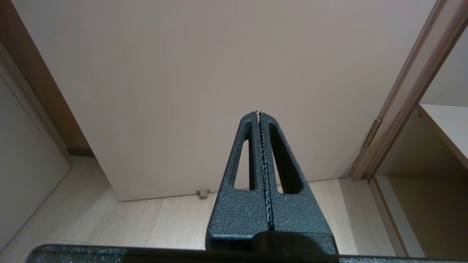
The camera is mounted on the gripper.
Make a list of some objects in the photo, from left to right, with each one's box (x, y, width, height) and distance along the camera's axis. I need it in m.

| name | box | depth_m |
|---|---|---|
| white door | [0, 64, 68, 187] | 0.785 |
| white door | [12, 0, 423, 201] | 0.575 |

